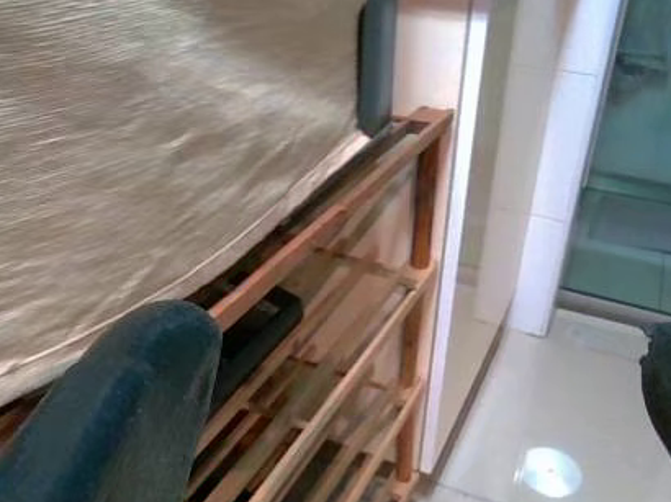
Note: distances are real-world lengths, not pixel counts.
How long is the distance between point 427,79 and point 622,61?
688 mm

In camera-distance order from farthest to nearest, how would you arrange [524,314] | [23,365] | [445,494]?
[524,314]
[445,494]
[23,365]

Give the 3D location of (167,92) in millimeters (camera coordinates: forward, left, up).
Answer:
(303, 75, 71)

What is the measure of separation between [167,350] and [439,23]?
2.086ft

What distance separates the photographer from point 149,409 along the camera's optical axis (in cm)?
7.4

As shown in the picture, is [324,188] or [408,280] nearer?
[324,188]

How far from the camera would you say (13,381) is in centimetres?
27.9

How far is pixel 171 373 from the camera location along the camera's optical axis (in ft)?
0.27

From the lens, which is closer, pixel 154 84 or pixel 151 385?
pixel 151 385

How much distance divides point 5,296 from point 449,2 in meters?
0.52

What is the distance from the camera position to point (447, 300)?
81.5 cm

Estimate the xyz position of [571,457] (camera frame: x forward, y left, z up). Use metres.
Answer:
(1.030, -0.384, -0.335)

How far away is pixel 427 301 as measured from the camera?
0.80 metres

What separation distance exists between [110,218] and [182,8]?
0.328 feet

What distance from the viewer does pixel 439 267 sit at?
0.79 metres

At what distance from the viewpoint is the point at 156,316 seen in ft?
0.29

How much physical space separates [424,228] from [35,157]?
0.54 meters

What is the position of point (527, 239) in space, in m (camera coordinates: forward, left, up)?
(1.175, -0.350, 0.020)

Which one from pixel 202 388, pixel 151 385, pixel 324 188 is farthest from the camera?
pixel 324 188

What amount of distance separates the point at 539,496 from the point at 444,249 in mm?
462

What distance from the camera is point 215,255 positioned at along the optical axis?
365 millimetres

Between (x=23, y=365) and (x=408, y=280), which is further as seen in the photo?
(x=408, y=280)

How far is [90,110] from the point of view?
0.27 m
